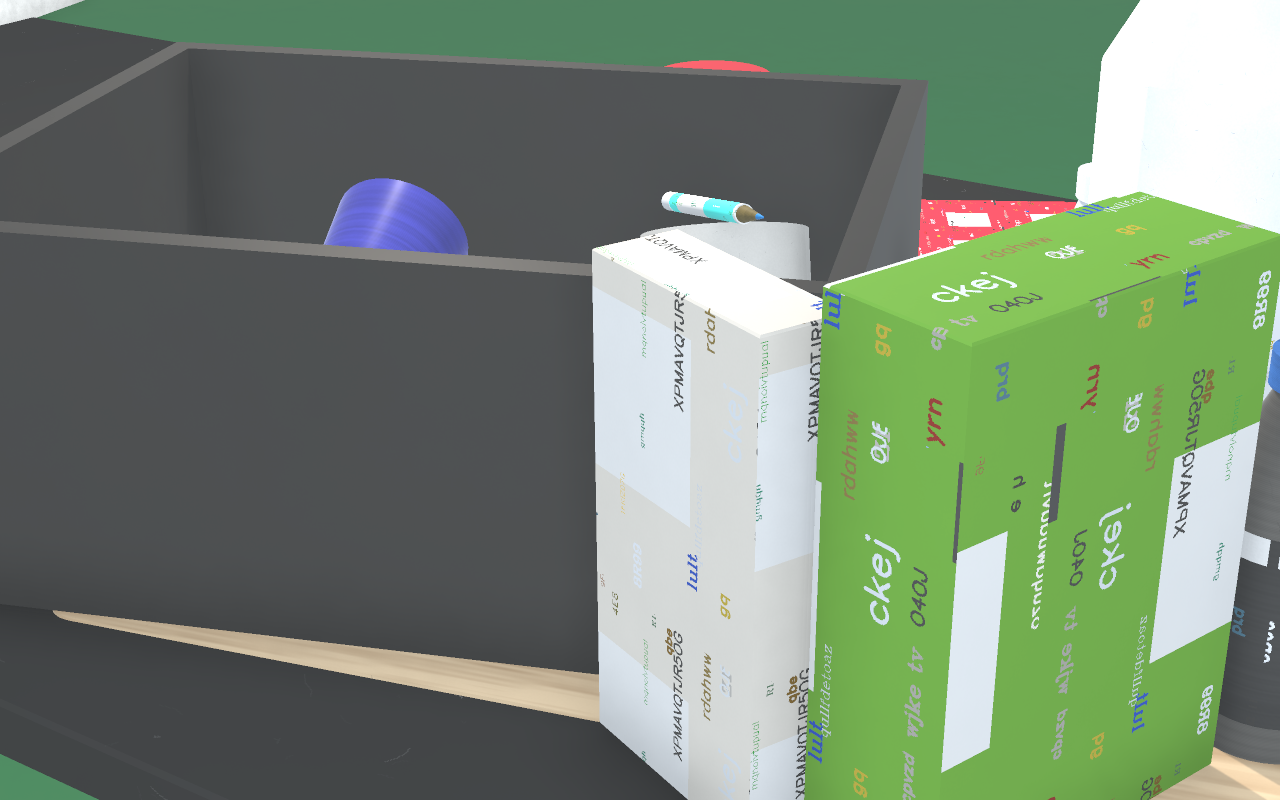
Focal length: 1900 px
Q: The box seen at column 705, row 513 or the pen seen at column 710, row 208, farther from camera?
A: The pen.
Q: Camera distance of the spot at column 109, row 309 in m?
A: Roughly 0.741 metres.
Q: Check: the spot at column 625, row 229 nearer than 0.61 metres to camera?
A: No.
Q: What is the distance between the box seen at column 705, row 513 and the spot at column 693, row 83, measured point to point in m?
A: Roughly 0.380 metres.
Q: Tell me how far into the scene the spot at column 561, row 250 sits, measured from the camera. Report lengths in m.
A: Roughly 1.004 metres.
Q: Guess how far the spot at column 213, row 170 is from the lens. Report lengths in m.
A: Roughly 1.030 metres.
Q: What is the Euclidean distance between the pen seen at column 710, row 208 and the spot at column 133, row 99 in m?
A: Roughly 0.298 metres.
Q: Which one's nearer, the spot at column 693, row 83 or the spot at column 850, row 577?
A: The spot at column 850, row 577.
